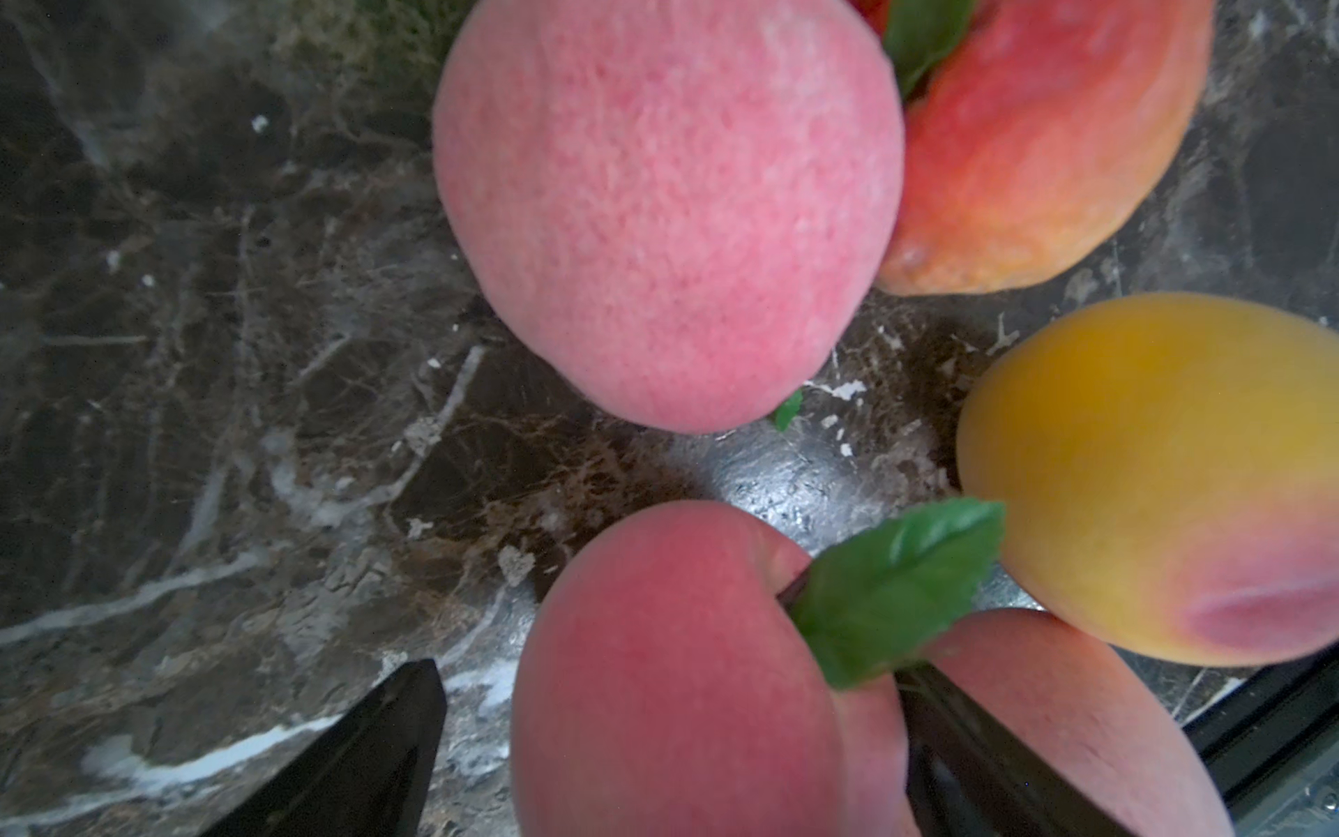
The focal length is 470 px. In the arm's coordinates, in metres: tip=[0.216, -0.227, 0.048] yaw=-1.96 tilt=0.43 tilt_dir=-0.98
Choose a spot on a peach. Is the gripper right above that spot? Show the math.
Peach: pixel (1151, 428)
Where the gripper would land: (630, 589)
Offset right in the image ≈ 0.096 m
Offset up in the image ≈ 0.047 m
Image right, in the arm's axes = (cos(yaw), sin(yaw)) = (cos(-1.96), sin(-1.96)) = (-0.379, -0.925)
Image up, in the arm's axes = (-sin(yaw), cos(yaw)) = (0.925, -0.379)
Move = offset right × image right + offset up × image up = 0.096 × (-0.379, -0.925) + 0.047 × (0.925, -0.379) = (0.007, -0.107) m
Goal = tip + move = (0.216, -0.227) + (0.007, -0.107) = (0.223, -0.334) m
Distance to move = √(0.007² + (-0.107)²) = 0.107 m
Lined up (within 0.02 m)? 0.107 ≥ 0.02, so no
